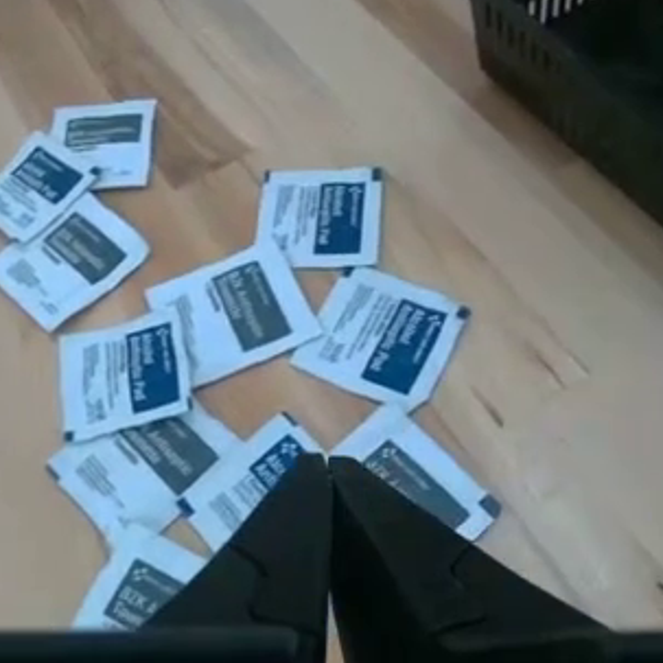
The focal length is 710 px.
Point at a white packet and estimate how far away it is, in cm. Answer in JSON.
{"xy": [241, 305], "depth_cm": 27.9}
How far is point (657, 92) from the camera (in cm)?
29.8
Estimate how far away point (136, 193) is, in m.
0.315
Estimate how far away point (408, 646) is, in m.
0.066
